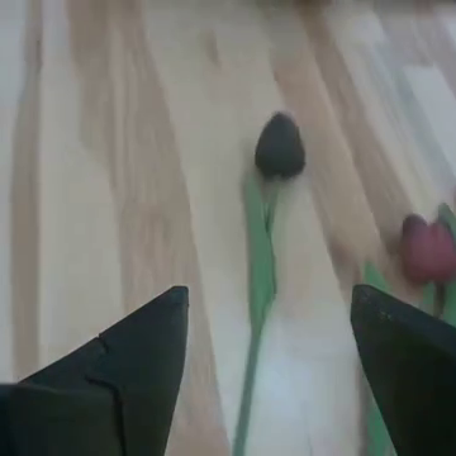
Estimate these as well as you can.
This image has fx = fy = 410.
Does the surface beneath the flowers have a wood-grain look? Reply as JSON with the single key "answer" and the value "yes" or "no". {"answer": "yes"}
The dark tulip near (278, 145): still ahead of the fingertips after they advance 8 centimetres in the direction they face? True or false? True
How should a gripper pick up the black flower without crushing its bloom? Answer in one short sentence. Grip it gently by the green stem, just below the bloom.
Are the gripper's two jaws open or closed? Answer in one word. Open
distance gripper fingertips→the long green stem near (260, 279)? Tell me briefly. I'd put it at 14.0 centimetres.
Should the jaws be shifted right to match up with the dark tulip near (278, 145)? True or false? True
